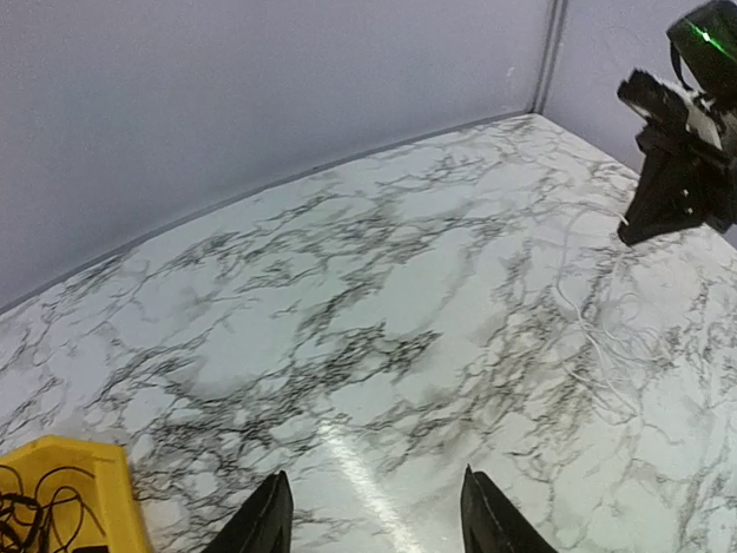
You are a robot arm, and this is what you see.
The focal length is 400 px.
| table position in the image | (377,267) |
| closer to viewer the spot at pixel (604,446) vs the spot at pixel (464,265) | spot at pixel (604,446) |
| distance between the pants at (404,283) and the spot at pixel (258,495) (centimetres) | Not in this picture |
